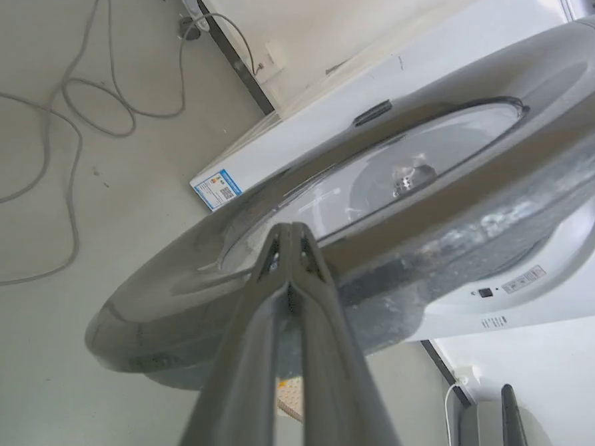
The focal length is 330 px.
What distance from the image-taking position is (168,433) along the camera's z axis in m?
0.576

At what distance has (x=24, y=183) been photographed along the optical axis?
0.523 meters

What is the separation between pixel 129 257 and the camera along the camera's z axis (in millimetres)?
624

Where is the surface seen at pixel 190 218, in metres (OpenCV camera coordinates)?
(-0.251, -0.009, 0.760)

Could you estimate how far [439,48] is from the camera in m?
0.433

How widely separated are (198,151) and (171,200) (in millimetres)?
174

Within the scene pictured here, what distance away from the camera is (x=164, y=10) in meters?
0.906

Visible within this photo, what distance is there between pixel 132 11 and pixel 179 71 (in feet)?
0.603

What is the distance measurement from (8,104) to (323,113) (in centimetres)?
54.4

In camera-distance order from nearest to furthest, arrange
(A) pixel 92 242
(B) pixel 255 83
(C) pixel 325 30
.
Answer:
(A) pixel 92 242 < (C) pixel 325 30 < (B) pixel 255 83

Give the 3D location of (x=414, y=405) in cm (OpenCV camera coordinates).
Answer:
(45.8, 71.8, 128.6)

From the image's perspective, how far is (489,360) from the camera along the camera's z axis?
136.6 cm

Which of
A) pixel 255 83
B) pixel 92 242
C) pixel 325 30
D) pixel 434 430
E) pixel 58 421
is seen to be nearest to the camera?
pixel 58 421

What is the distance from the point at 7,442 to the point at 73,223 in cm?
32.9

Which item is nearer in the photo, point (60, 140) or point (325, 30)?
point (60, 140)

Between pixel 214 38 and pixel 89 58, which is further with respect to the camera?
pixel 214 38

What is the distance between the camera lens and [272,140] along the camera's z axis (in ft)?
2.002

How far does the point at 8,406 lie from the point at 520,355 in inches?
61.70

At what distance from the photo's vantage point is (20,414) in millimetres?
431

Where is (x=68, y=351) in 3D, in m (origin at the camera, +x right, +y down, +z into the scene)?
(-0.358, 0.201, 0.500)

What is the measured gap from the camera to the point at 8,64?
1.818ft

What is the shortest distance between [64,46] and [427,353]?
1.698 metres

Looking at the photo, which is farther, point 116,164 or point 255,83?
point 255,83
